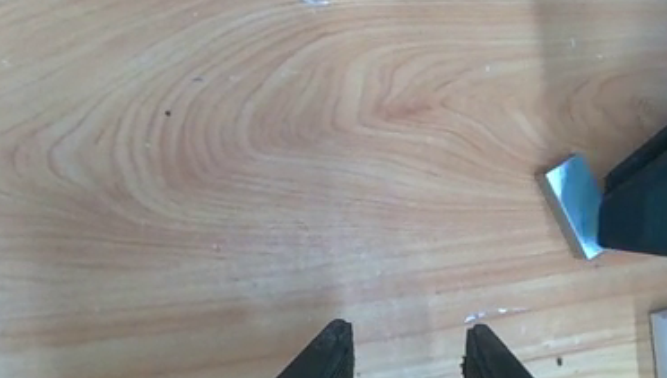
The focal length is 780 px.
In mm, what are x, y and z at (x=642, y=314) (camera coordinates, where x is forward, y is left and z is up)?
(212, -88, -36)

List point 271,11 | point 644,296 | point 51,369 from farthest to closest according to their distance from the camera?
point 644,296 → point 271,11 → point 51,369

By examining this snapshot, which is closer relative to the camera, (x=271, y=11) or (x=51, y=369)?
(x=51, y=369)

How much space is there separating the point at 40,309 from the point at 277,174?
5.7 centimetres

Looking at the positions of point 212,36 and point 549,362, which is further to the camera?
point 549,362

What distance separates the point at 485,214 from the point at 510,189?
10mm

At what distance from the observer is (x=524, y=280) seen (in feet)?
0.65

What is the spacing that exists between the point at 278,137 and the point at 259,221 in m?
0.02

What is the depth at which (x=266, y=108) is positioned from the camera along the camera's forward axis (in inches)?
7.04

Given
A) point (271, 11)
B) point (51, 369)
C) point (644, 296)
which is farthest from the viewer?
point (644, 296)

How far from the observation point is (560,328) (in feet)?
0.66

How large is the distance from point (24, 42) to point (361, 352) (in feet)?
0.32

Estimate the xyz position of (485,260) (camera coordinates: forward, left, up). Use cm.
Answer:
(19.5, -3.9, -1.8)

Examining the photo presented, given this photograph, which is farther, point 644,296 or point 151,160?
point 644,296

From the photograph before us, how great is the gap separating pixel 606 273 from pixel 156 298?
0.12 metres

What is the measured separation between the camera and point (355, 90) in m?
0.19

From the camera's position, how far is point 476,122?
19.7 cm

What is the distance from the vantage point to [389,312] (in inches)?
7.28

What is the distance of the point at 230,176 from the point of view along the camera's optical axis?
0.17m

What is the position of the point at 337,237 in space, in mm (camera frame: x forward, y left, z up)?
(182, -1, -12)

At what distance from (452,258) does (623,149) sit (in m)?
0.06

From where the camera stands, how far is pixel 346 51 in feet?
0.61

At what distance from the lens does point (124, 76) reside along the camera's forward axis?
169mm
